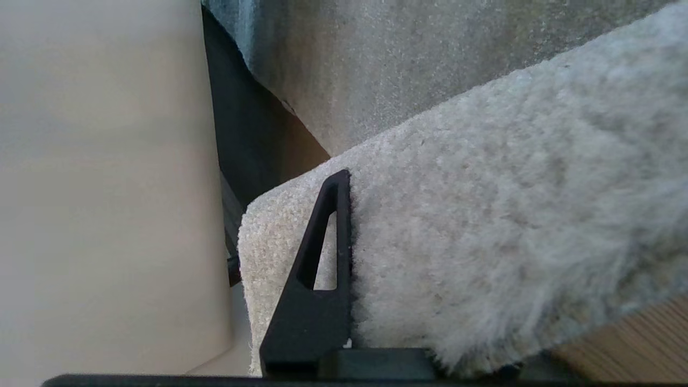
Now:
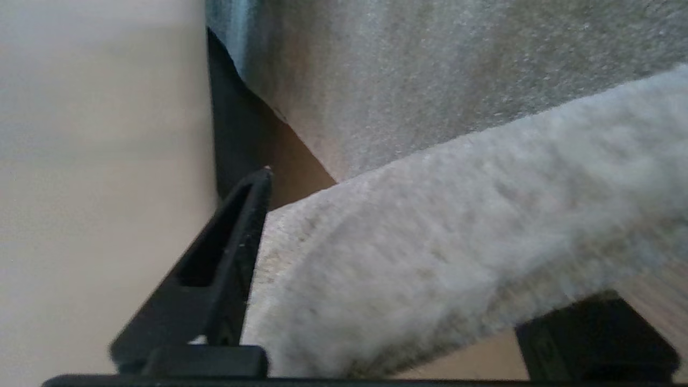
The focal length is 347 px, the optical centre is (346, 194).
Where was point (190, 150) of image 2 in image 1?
[190, 139]
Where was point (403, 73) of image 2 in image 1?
[411, 54]
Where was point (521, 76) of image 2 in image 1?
[537, 48]
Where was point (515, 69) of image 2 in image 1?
[531, 40]
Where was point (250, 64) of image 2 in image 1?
[257, 55]
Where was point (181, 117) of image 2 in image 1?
[180, 105]
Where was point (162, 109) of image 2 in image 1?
[159, 95]
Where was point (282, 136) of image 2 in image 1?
[291, 128]
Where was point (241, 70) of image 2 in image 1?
[249, 62]
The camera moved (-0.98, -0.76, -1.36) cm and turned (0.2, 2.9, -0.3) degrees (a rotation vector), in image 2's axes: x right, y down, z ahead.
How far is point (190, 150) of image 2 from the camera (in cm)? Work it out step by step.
Same point in image 1: (190, 139)
Lens distortion: small
Without the rotation = (190, 139) rotated by (-0.2, -2.9, 0.3) degrees = (169, 138)
Disparity in x = 169 - 190 = -21 px
Pixels from centre = 169 - 346 = -177 px
Depth = (focal length * move right - pixels from centre * move ahead) / disparity = (347 * (-0.98) - (-177) * (-1.36)) / (-21) = (-340.06 - 240.72) / (-21) = -580.78 / (-21) = 27.7 cm
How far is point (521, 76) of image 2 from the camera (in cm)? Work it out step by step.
Same point in image 1: (537, 48)
Lens distortion: small
Without the rotation = (537, 48) rotated by (-0.2, -2.9, 0.3) degrees = (515, 54)
Disparity in y = 54 - 76 = -22 px
Pixels from centre = 54 - 194 = -140 px
Depth = (focal length * move down - pixels from centre * move ahead) / disparity = (347 * (-0.76) - (-140) * (-1.36)) / (-22) = (-263.72 - 190.4) / (-22) = -454.12 / (-22) = 20.6 cm
